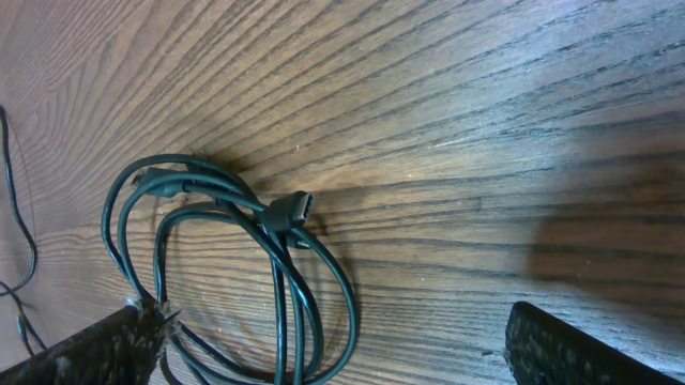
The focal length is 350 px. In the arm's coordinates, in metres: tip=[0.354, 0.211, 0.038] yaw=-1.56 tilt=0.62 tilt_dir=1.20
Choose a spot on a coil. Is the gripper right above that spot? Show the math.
Coil: at (272, 231)
Going straight down, the gripper lands at: (407, 260)
Offset right in the image ≈ -0.056 m
Offset up in the image ≈ 0.005 m
Image right, in the arm's axes = (cos(yaw), sin(yaw)) = (cos(-1.56), sin(-1.56)) = (0.011, -1.000)
Image up, in the arm's axes = (-sin(yaw), cos(yaw)) = (1.000, 0.011)
Move = offset right · image right + offset up · image up = -0.056 · (0.011, -1.000) + 0.005 · (1.000, 0.011) = (0.004, 0.056) m
Goal = tip + move = (0.354, 0.211) + (0.004, 0.056) = (0.358, 0.267) m
Length of the move = √(0.004² + 0.056²) = 0.056 m
Lined up (within 0.02 m)? 0.056 ≥ 0.02, so no
